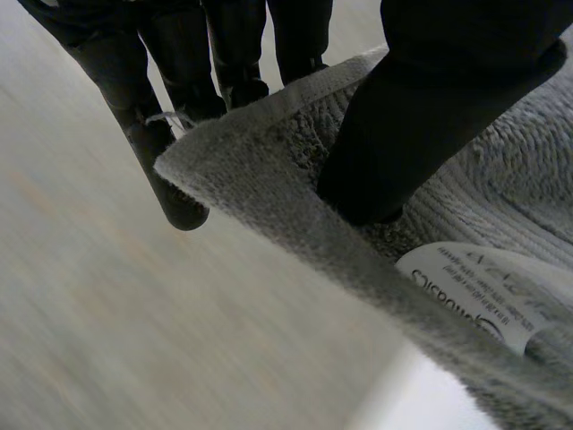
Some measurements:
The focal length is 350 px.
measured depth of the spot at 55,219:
50 cm
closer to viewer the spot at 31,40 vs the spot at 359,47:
the spot at 31,40
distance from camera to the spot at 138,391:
48 cm
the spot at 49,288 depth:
48 cm
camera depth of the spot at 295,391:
51 cm
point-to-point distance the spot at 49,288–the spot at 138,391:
19 cm
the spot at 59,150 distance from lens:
52 cm
